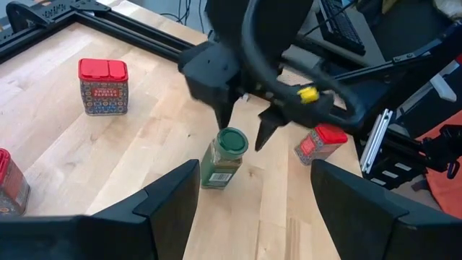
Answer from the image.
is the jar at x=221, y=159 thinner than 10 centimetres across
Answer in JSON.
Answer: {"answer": true}
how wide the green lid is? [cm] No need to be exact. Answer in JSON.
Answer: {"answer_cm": 4}
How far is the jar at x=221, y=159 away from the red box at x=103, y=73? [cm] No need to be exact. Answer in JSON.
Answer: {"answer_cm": 22}
